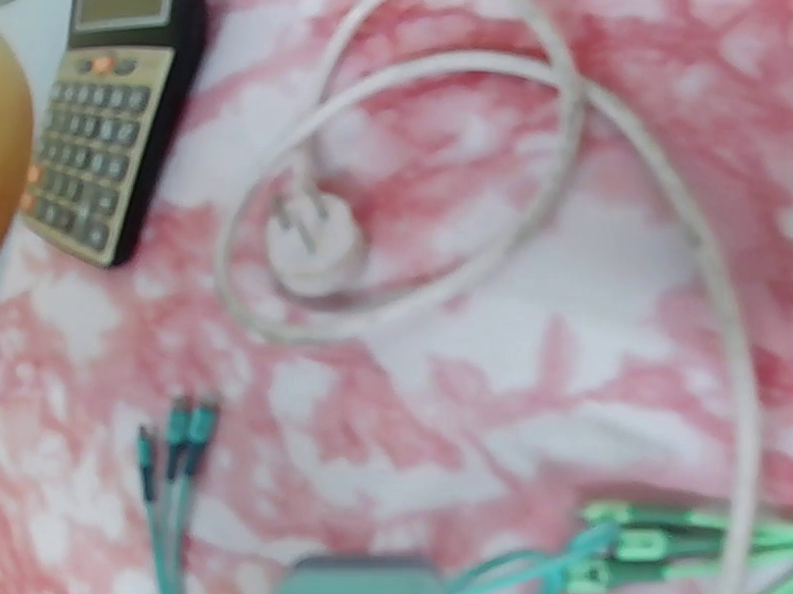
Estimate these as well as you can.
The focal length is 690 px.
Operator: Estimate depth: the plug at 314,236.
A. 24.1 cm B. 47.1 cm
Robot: A
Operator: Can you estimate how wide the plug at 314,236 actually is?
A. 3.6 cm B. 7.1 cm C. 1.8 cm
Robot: A
